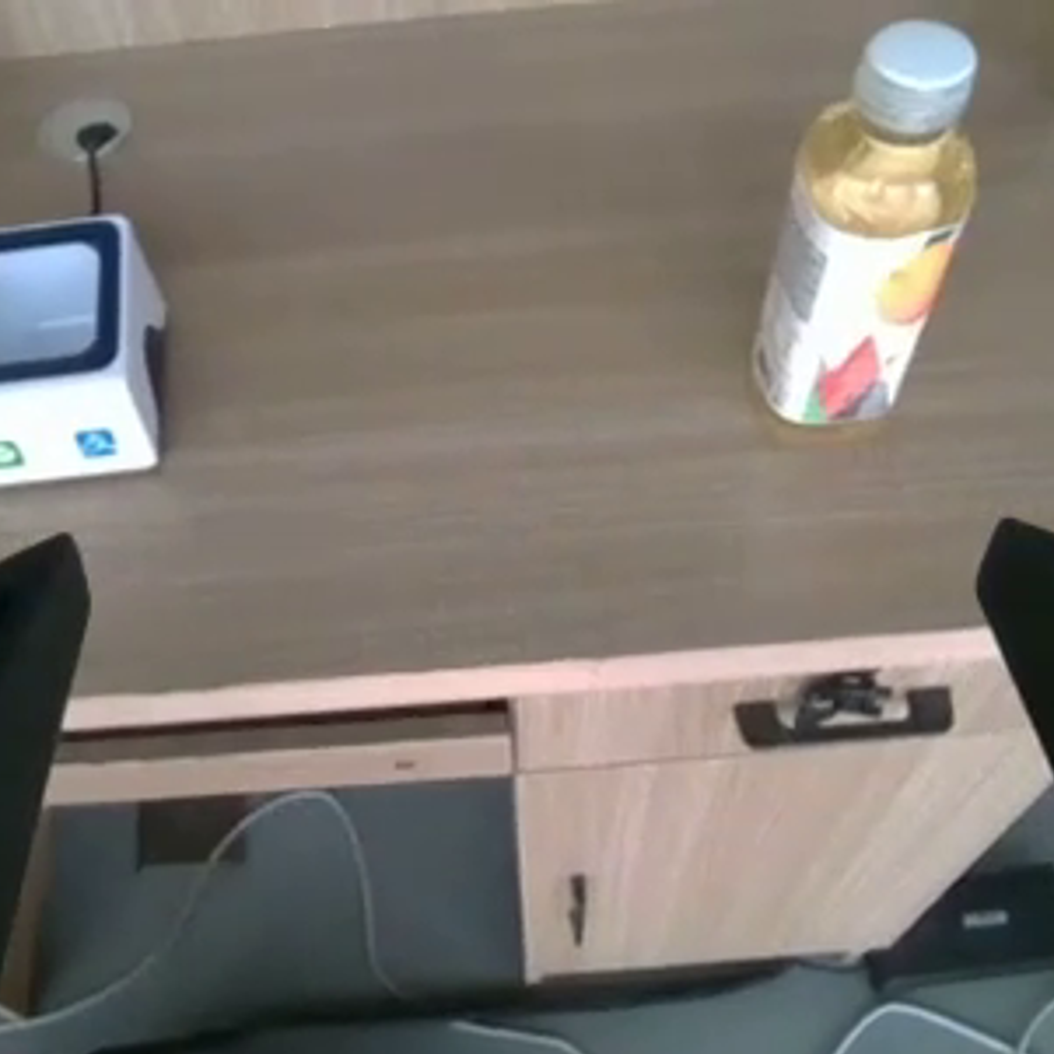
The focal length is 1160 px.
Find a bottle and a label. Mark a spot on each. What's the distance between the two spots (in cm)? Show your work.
Bottle: pixel (887, 169), depth ~ 41.8 cm
Label: pixel (849, 281), depth ~ 45.0 cm
Offset in the image plane ~ 3.1 cm
Depth offset = 45.0 - 41.8 = 3.2 cm
Straight-line distance = sqrt(offset in the image plane**2 + depth offset**2) = sqrt(3.1**2 + 3.2**2) = 4.5 cm
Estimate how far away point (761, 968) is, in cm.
111.2
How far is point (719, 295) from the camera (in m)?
0.587
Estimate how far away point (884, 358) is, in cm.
48.8
